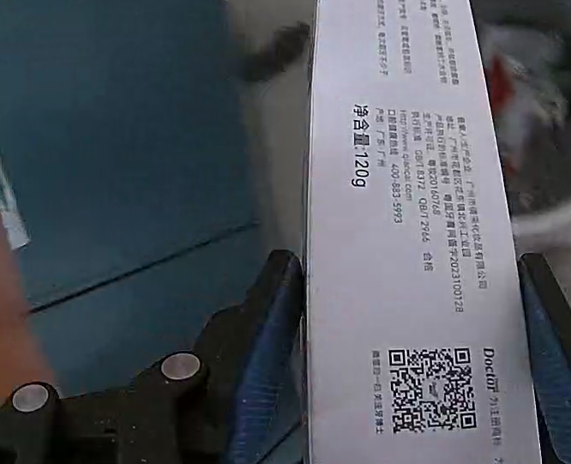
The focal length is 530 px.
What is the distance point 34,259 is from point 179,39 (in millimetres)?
356

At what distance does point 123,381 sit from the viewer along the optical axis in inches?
21.71

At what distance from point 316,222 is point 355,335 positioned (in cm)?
2.5

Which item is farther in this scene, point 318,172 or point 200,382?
point 318,172

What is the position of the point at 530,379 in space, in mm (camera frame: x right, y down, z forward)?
(48, 32, 98)

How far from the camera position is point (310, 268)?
4.17 inches

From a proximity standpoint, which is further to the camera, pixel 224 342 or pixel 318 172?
pixel 318 172

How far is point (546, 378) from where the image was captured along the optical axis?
0.086 metres

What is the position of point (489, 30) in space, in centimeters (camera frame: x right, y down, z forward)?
(22.6, -22.4, 53.0)

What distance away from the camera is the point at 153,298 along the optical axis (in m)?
0.608

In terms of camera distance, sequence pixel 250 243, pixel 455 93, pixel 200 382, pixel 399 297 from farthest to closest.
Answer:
pixel 250 243, pixel 455 93, pixel 399 297, pixel 200 382

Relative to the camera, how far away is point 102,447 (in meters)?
0.073

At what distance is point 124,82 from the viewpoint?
0.582 metres

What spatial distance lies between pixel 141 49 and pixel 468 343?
59.8 centimetres

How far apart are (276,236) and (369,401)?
2.547 feet

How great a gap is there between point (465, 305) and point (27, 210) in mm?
462

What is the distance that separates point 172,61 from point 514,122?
0.433m

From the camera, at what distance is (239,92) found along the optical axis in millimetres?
782

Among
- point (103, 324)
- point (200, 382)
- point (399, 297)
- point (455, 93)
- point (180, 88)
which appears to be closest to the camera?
point (200, 382)

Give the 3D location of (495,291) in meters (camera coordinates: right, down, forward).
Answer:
(0.043, 0.014, 0.105)

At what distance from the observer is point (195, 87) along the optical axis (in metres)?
0.696

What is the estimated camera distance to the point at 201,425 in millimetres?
74

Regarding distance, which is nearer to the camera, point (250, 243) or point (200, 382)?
point (200, 382)
